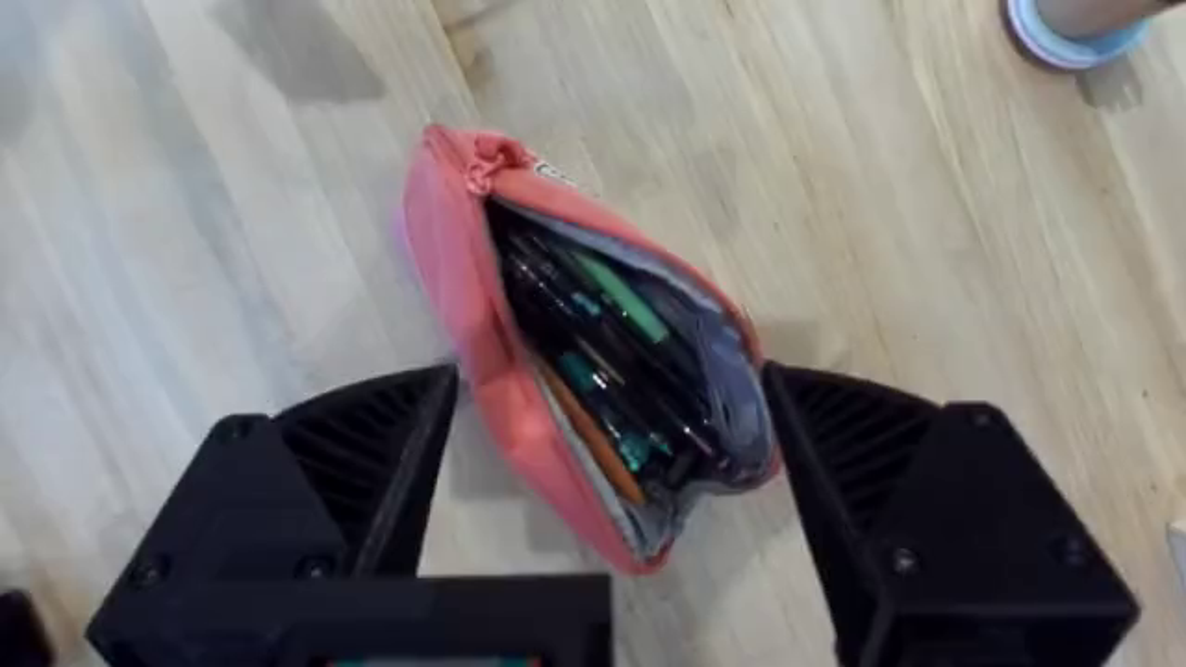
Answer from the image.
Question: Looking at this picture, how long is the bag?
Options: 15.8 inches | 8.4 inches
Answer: 8.4 inches

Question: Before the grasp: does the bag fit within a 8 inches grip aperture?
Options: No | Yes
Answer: Yes

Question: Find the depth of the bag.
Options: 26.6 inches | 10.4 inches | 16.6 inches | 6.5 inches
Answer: 10.4 inches

